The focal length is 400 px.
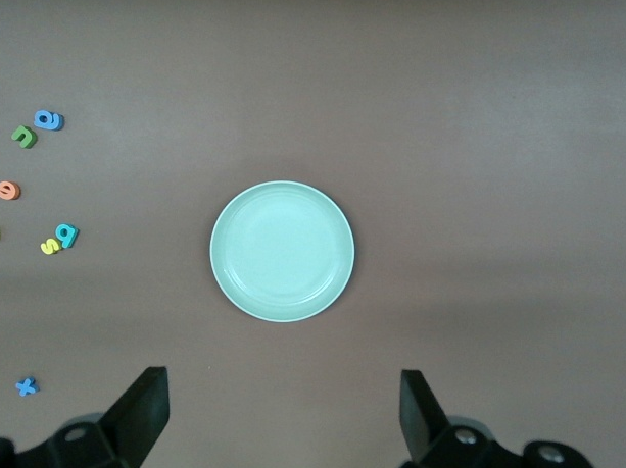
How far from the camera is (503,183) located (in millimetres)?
554

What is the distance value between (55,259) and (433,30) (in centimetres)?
62.2

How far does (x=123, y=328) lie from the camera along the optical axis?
58.6cm

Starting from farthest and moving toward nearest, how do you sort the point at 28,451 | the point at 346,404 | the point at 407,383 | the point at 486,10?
1. the point at 346,404
2. the point at 486,10
3. the point at 407,383
4. the point at 28,451

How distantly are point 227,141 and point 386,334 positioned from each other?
36.2cm

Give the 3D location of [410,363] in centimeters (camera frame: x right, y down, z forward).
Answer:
(14.6, 19.5, 59.0)

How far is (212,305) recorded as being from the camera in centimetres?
58.1

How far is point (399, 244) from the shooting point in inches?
22.29

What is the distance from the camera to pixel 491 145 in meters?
0.547

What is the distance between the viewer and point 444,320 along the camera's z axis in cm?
58.1

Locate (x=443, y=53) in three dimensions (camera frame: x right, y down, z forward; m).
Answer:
(0.176, -0.244, 0.530)

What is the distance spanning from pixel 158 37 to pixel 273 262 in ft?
1.126

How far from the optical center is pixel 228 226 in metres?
0.549

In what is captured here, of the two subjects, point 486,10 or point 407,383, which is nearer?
point 407,383

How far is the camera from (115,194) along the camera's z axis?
0.558m

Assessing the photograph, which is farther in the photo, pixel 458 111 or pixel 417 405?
pixel 458 111

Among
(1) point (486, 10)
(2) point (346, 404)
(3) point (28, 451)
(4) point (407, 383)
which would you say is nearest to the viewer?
(3) point (28, 451)

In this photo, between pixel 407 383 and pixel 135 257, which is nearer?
pixel 407 383

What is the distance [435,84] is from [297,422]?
1.756ft

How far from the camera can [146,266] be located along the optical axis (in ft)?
1.881

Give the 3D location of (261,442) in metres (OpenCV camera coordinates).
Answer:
(-0.079, 0.324, 0.610)

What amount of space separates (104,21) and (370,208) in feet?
1.440

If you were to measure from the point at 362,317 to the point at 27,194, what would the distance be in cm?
51.2
